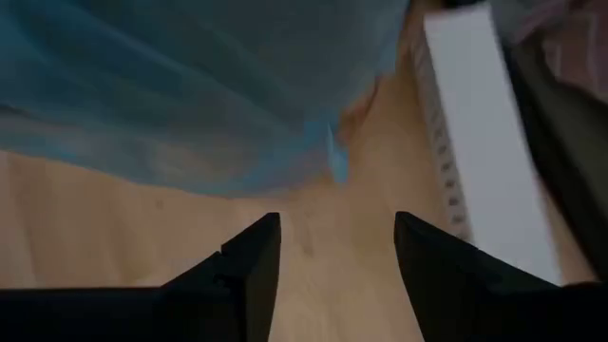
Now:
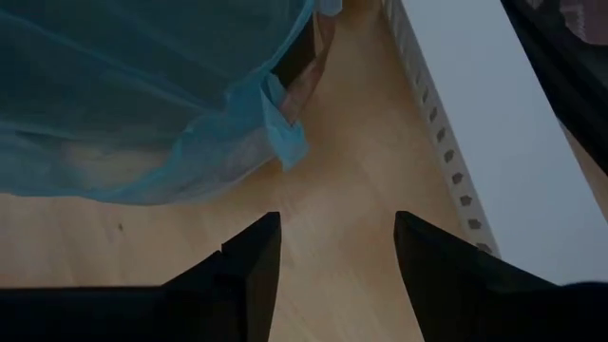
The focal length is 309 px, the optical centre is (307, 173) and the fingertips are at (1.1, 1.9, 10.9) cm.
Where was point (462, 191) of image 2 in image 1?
[452, 194]
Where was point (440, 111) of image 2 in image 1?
[444, 133]
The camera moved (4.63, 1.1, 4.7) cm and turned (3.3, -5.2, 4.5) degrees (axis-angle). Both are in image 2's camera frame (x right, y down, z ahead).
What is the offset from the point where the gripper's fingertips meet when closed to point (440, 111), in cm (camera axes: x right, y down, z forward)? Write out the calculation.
In image 1: (444, 133)
Lens distortion: small
With the camera's turn undone = (444, 133) rotated by (-3.3, 5.2, -4.5) degrees = (475, 137)
Shift in x = 475 - 440 = 35 px
Pixels from centre = 475 - 307 = 168 px
Depth = (focal length × move right - pixels from centre × move ahead) / shift = (309 × 4.63 - 168 × 4.7) / 35 = (1430.67 - 789.6) / 35 = 641.07 / 35 = 18.3 cm
Right of the camera = (x - centre x) × depth / focal length = (440 - 307) × 18.3 / 309 = 7.9 cm
Down from the camera = (y - centre y) × depth / focal length = (111 - 173) × 18.3 / 309 = -3.7 cm
Offset = (right, down, depth) - fingertips = (7.9, -3.7, 18.3) - (1.1, 1.9, 10.9) = (6.8, -5.6, 7.4) cm
If I closed now, would that point be between the fingertips? no
